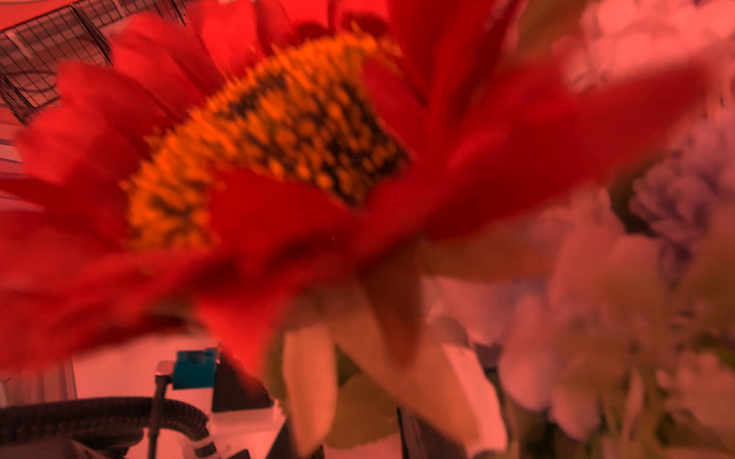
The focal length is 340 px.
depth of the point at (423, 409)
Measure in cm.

6.4

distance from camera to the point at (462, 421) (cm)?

6.6

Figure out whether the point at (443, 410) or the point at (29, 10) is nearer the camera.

point at (443, 410)

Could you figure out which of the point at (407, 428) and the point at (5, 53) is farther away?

point at (5, 53)

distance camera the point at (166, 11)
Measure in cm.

50.4

